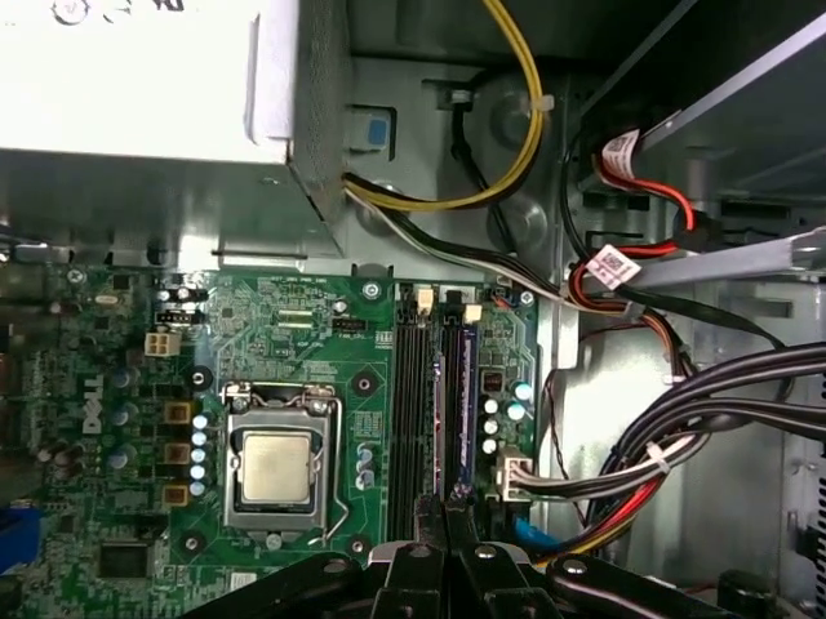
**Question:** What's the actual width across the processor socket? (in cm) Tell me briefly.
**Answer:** Roughly 3.1 cm.

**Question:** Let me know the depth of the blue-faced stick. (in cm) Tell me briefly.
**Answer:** Depth: 22.1 cm.

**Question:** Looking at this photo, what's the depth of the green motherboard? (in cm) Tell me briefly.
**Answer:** The camera is 23.4 cm from the green motherboard.

